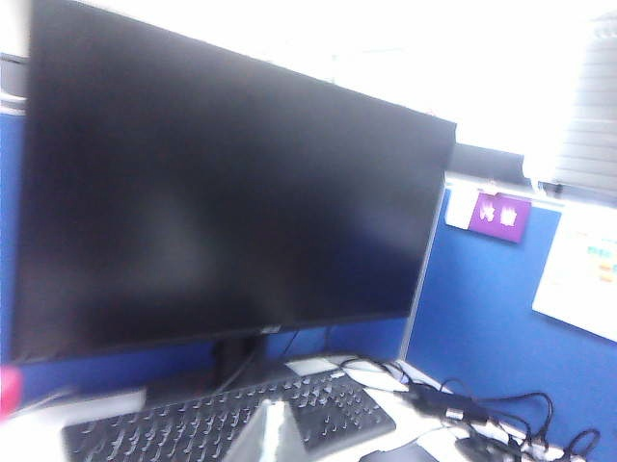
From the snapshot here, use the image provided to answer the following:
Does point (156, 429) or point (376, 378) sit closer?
point (156, 429)

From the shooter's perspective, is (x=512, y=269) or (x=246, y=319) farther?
(x=512, y=269)

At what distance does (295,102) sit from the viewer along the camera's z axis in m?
0.539

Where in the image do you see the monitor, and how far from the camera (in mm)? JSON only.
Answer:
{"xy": [223, 192], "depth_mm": 514}

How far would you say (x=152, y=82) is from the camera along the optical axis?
436 mm

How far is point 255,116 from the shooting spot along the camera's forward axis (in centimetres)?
51.2

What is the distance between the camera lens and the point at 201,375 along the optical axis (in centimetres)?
69.6

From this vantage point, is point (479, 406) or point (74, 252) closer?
point (74, 252)

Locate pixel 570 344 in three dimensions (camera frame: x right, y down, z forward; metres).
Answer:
(0.442, 0.196, 0.768)

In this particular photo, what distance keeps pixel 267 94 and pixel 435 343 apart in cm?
73.5

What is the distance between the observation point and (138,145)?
1.457ft

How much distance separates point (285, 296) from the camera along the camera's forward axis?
61.7 cm

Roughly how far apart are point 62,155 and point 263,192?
22.0 centimetres

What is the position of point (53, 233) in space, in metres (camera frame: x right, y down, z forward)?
(-0.252, 0.001, 0.422)

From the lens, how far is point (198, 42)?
1.484 ft

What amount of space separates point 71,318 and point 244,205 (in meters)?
0.220

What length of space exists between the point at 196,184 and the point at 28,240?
168 mm

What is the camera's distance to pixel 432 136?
2.310 feet
